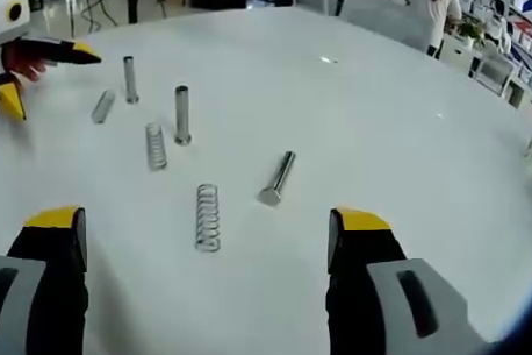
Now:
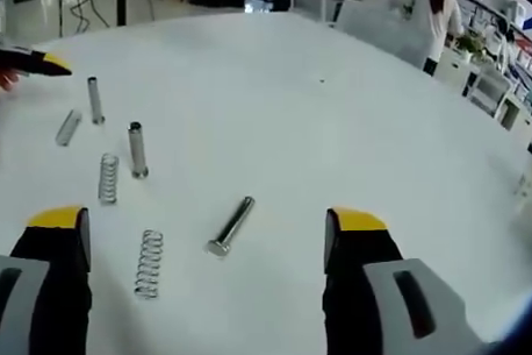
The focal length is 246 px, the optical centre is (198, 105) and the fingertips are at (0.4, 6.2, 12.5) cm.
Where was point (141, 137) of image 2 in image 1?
[187, 100]
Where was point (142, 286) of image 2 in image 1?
[204, 238]
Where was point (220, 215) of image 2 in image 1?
[265, 169]
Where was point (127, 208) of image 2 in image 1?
[176, 170]
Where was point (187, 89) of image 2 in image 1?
[212, 70]
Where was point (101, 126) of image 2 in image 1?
[136, 104]
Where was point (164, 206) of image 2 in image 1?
[212, 165]
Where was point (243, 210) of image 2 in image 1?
[287, 162]
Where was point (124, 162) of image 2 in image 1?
[167, 131]
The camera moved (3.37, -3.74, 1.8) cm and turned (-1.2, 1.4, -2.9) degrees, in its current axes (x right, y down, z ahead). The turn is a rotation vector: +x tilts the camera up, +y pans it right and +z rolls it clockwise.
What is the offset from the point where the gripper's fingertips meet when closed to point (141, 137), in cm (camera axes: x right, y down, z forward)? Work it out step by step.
In image 1: (187, 100)
Lens distortion: small
Without the rotation = (187, 100) rotated by (1.2, -1.4, 2.9) degrees = (181, 94)
Parallax in y = 94 - 137 = -43 px
Pixels from centre = 94 - 105 = -11 px
Depth = (focal length * move down - pixels from centre * move ahead) / parallax = (246 * (-3.74) - (-11) * 1.8) / (-43) = (-920.04 - (-19.8)) / (-43) = -900.24 / (-43) = 20.9 cm
Right of the camera ~ -5.0 cm
Down from the camera ~ 2.8 cm
From the fingertips = (right, down, depth) - fingertips = (-5.0, 2.8, 20.9) - (0.4, 6.2, 12.5) = (-5.4, -3.4, 8.4) cm
Would closing now pinch that exact spot? no
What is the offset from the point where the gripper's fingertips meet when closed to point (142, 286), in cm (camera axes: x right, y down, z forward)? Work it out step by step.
In image 1: (204, 238)
Lens distortion: too large to triangulate
Depth ~ 13.4 cm
Right of the camera ~ -3.9 cm
Down from the camera ~ 12.6 cm
From the fingertips = (right, down, depth) - fingertips = (-3.9, 12.6, 13.4) - (0.4, 6.2, 12.5) = (-4.3, 6.4, 0.9) cm
Would closing now pinch that exact spot? no
